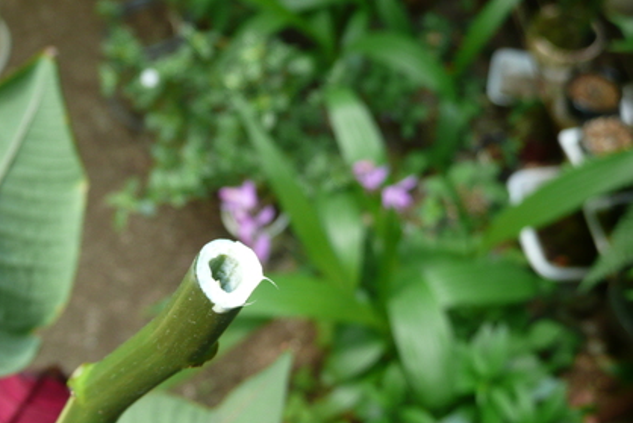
Between the white plant pot located at <530, 234> and the green leaf located at <293, 199>, the one lying at greater depth is the white plant pot.
The image puts the purple flower located at <249, 217> at a depth of 72cm.
Between the spot at pixel <391, 411> and the spot at pixel <53, 303>, the one lying at greater depth is the spot at pixel <391, 411>.
As far as I can tell, the spot at pixel <511, 106> is 87cm from the camera.
Looking through the camera, the spot at pixel <29, 234> is about 36cm away.
